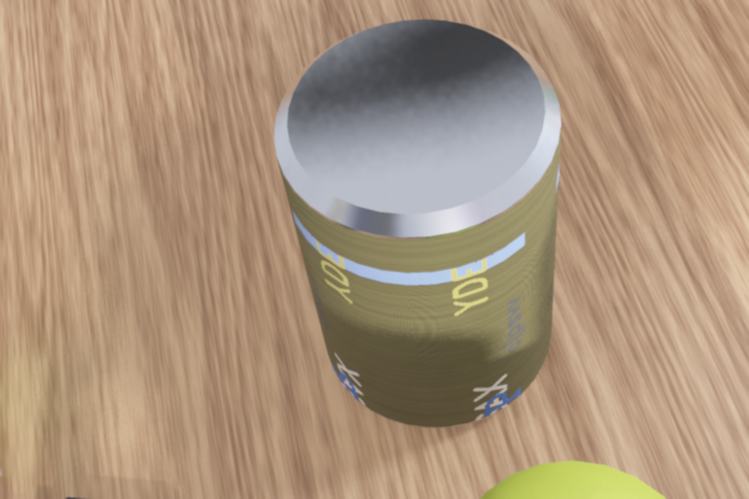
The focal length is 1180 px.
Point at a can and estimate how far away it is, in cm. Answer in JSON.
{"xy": [426, 215], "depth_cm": 28.2}
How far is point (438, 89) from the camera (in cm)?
30.4
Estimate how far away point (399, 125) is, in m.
0.298
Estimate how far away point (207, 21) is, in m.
0.487
